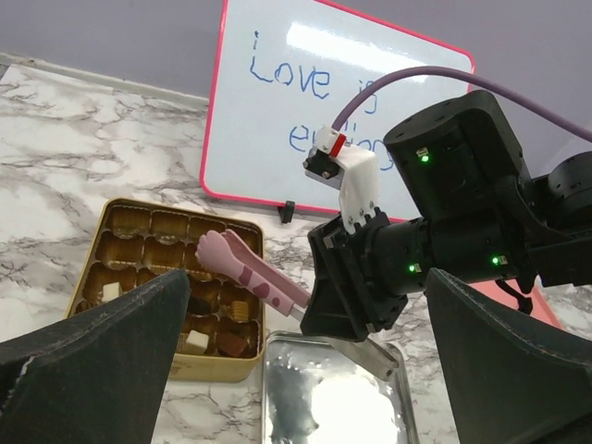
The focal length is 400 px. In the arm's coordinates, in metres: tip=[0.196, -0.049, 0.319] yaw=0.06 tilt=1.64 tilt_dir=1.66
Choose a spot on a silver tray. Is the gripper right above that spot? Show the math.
Silver tray: at (328, 404)
Going straight down, the gripper lands: below the image
Gap right in the image ≈ 0.141 m
Gap up in the image ≈ 0.080 m
Image right, in the arm's axes = (cos(yaw), sin(yaw)) = (cos(0.06), sin(0.06)) = (0.998, 0.060)
Image up, in the arm's axes = (-sin(yaw), cos(yaw)) = (-0.060, 0.998)
Move = gap right × image right + gap up × image up = 0.141 × (0.998, 0.060) + 0.080 × (-0.060, 0.998) = (0.136, 0.088) m
Target = tip + move = (0.196, -0.049) + (0.136, 0.088) = (0.332, 0.039) m
Distance to move = √(0.136² + 0.088²) = 0.162 m
Lined up (within 0.02 m)? 0.162 ≥ 0.02, so no
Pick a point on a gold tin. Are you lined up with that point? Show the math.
Gold tin: at (149, 233)
Going straight down, the gripper lands: below the image
Gap right in the image ≈ -0.097 m
Gap up in the image ≈ 0.230 m
Image right, in the arm's axes = (cos(yaw), sin(yaw)) = (cos(0.06), sin(0.06)) = (0.998, 0.060)
Image up, in the arm's axes = (-sin(yaw), cos(yaw)) = (-0.060, 0.998)
Move = gap right × image right + gap up × image up = -0.097 × (0.998, 0.060) + 0.230 × (-0.060, 0.998) = (-0.111, 0.224) m
Target = tip + move = (0.196, -0.049) + (-0.111, 0.224) = (0.085, 0.175) m
Distance to move = √((-0.111)² + 0.224²) = 0.250 m
Lined up (within 0.02 m)? 0.250 ≥ 0.02, so no
